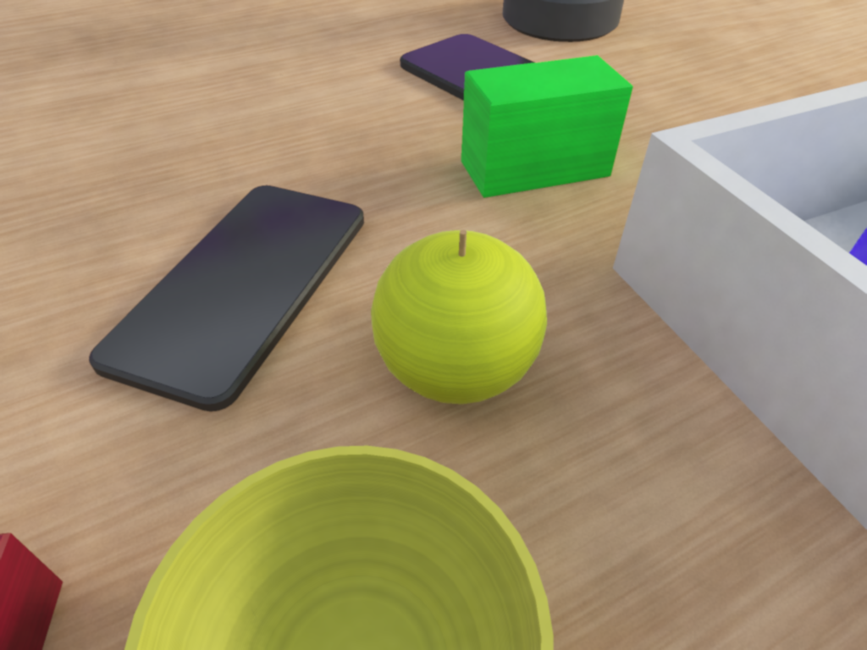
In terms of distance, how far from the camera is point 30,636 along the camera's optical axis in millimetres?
183

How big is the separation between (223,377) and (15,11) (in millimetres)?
505

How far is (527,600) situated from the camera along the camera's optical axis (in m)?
0.165

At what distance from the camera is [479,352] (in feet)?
0.703

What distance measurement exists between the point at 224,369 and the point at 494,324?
117mm

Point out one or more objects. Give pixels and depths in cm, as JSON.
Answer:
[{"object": "block", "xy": [542, 123], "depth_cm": 33.2}]

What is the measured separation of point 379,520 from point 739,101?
0.406 meters

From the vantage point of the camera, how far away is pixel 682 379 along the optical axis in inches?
10.44

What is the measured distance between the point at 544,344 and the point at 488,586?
123mm

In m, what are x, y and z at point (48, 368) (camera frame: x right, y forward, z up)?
(-0.165, 0.266, -0.019)

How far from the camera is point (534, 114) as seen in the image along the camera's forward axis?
326 millimetres

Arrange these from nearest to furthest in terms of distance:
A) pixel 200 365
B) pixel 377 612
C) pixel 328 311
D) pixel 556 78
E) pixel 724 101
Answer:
pixel 377 612 < pixel 200 365 < pixel 328 311 < pixel 556 78 < pixel 724 101

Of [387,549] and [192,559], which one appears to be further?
[387,549]

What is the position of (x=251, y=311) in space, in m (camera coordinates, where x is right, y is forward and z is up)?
(-0.082, 0.279, 0.006)

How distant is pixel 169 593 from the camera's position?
16.5 centimetres

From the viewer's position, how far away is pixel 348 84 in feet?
1.493

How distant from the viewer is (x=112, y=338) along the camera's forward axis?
0.267 meters

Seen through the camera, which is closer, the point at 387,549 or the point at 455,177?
the point at 387,549
